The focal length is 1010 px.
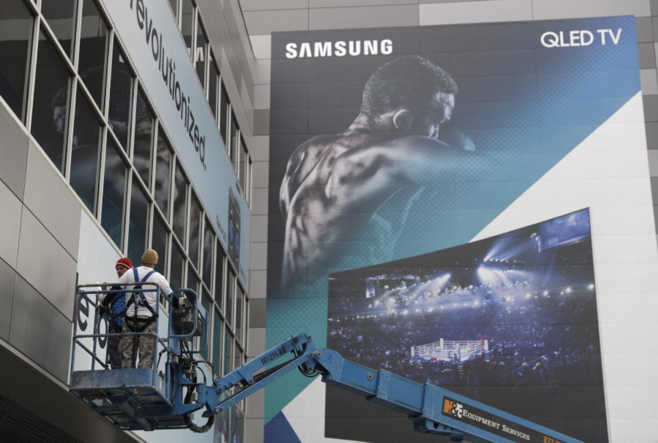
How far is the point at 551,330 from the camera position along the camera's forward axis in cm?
2709

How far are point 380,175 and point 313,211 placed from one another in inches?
85.8

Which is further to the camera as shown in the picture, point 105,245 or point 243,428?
point 243,428

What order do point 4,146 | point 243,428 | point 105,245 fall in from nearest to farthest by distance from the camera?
point 4,146, point 105,245, point 243,428

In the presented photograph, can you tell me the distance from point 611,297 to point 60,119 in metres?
18.7

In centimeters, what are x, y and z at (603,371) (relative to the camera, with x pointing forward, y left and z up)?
(2664, -728, -398)

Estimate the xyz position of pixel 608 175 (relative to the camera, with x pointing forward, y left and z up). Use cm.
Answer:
(2830, -788, 129)

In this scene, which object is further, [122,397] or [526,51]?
[526,51]

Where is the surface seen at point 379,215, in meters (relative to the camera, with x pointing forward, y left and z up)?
(28.56, -1.44, 0.18)

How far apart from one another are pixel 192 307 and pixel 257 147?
58.5ft

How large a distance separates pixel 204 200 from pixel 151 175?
4.49 metres

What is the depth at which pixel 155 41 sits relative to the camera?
1752cm

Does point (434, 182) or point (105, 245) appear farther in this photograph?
point (434, 182)

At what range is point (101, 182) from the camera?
45.5 feet

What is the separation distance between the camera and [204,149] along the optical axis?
21.8 metres

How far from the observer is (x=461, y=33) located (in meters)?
30.1

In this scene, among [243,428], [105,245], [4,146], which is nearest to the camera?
[4,146]

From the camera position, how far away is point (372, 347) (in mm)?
27391

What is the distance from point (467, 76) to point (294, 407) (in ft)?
35.6

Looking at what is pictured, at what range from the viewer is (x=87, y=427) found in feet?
47.0

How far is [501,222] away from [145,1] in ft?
46.9

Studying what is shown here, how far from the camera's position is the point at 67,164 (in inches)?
495

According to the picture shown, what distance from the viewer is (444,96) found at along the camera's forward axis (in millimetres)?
29469
